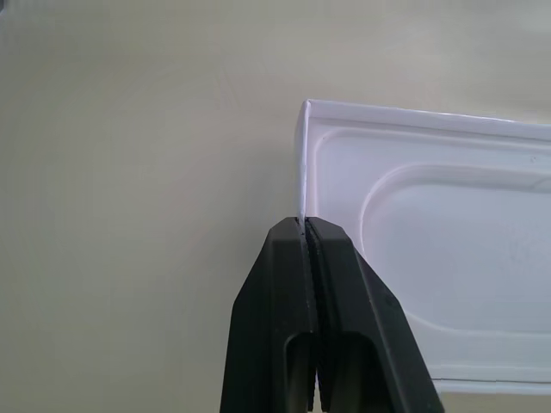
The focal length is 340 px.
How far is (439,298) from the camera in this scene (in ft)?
0.341

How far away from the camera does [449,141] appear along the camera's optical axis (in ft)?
0.420

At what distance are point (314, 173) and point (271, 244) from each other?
47 millimetres

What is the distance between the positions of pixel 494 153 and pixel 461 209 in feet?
0.095

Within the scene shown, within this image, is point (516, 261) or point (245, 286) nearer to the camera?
point (245, 286)

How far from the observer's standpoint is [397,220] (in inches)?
4.58

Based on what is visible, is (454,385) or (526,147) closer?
(454,385)

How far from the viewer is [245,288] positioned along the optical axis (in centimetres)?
6.9

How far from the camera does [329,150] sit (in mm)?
120

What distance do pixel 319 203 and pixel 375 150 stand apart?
0.031m

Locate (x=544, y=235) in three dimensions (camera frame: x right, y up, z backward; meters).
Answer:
(0.098, -0.010, -0.120)

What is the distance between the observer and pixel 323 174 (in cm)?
11.7

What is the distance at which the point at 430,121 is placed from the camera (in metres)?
0.129

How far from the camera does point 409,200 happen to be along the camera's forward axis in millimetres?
120

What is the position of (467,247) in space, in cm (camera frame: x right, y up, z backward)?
(6.7, -1.4, -11.4)

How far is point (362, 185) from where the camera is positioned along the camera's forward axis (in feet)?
0.386

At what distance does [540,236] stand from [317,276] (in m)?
0.101

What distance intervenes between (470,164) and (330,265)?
0.295 ft

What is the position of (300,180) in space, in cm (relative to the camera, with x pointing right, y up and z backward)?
(0.9, 0.8, -10.7)
